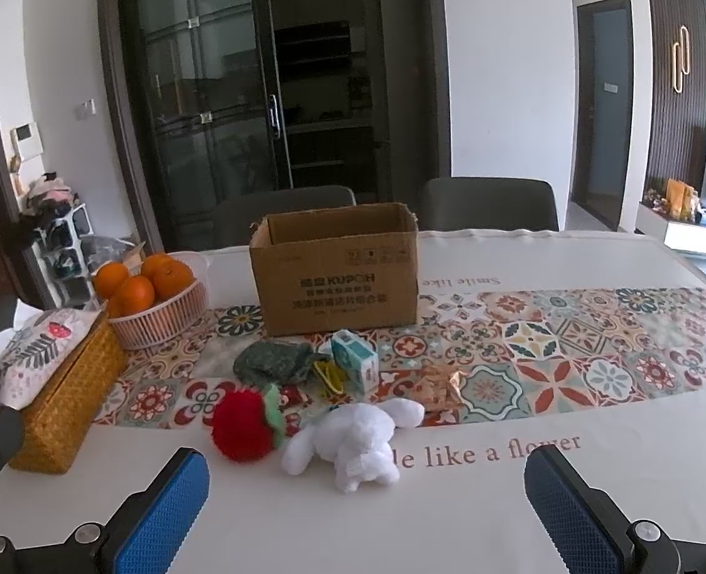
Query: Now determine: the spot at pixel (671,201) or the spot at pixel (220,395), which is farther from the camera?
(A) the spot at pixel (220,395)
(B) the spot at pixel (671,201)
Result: B
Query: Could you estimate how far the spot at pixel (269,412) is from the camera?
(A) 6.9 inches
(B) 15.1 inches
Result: B
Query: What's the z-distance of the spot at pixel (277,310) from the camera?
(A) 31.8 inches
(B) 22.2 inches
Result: B
